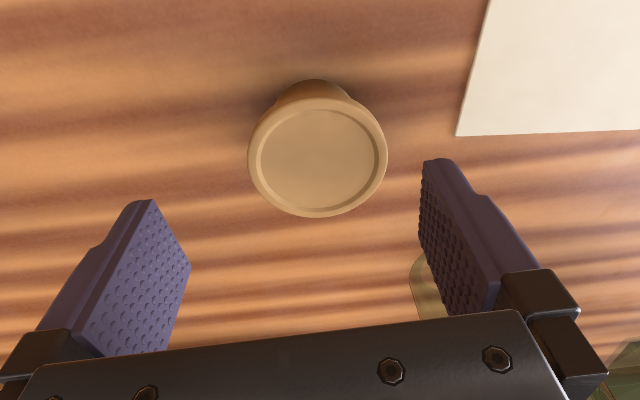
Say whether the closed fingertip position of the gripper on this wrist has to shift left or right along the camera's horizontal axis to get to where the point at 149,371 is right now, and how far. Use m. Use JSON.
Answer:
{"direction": "left", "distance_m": 0.022}

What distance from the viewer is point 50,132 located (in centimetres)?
21.8

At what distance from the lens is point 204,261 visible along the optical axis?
302 millimetres

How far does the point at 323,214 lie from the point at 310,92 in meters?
0.072

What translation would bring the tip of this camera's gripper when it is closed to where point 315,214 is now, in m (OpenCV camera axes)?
(0.007, 0.001, 0.070)

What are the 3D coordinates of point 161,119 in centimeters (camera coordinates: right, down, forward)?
(-10.1, -5.1, 21.7)

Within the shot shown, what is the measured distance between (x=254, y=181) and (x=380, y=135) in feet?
0.231

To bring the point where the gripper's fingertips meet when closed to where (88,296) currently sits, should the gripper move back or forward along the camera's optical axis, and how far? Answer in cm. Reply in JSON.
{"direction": "back", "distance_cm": 4.2}

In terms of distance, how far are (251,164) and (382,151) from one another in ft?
0.223

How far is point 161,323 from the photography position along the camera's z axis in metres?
0.114

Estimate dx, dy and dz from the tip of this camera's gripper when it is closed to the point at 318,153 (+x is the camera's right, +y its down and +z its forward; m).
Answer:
(0.009, -0.031, 0.046)

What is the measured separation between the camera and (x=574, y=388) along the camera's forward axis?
0.063m

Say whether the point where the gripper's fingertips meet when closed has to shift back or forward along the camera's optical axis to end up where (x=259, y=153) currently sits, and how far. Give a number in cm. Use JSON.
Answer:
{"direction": "forward", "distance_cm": 4.3}

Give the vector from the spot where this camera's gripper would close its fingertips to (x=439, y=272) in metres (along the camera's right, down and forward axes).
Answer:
(0.050, 0.017, -0.016)

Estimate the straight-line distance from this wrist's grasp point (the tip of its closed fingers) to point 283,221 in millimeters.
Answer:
148

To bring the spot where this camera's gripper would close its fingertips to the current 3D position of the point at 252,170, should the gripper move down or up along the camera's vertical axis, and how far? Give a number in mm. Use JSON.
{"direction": "up", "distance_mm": 23}

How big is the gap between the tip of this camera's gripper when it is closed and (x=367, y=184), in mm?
71

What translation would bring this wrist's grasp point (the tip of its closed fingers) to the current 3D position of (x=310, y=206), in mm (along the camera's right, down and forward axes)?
(4, -3, 68)

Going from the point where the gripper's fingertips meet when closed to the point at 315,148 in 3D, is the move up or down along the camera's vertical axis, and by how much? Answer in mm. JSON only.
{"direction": "up", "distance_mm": 34}

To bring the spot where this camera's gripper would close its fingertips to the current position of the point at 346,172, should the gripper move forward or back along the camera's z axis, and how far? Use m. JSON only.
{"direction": "forward", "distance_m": 0.054}
